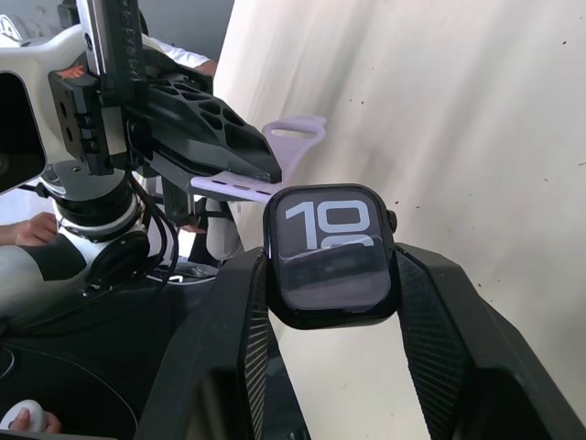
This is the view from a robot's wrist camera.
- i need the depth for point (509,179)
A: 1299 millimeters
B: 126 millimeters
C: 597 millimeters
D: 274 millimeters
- B
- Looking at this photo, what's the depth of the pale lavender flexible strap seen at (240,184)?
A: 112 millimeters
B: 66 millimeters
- A
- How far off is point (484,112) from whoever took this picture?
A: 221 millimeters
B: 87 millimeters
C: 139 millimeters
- C
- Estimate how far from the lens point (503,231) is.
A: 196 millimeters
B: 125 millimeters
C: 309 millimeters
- B
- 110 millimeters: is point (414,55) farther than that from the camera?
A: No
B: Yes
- B
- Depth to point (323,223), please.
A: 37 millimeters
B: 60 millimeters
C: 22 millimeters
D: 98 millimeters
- D
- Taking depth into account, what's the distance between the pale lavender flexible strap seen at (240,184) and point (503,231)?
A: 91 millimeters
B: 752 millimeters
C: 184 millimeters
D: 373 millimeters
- A
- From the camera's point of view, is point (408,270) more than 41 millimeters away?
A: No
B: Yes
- B
